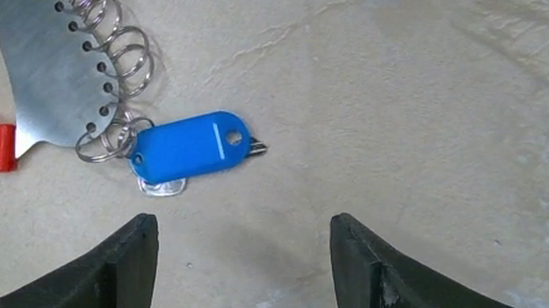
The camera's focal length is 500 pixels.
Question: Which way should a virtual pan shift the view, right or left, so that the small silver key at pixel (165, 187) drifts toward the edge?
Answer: Right.

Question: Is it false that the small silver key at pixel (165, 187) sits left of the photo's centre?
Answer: No.

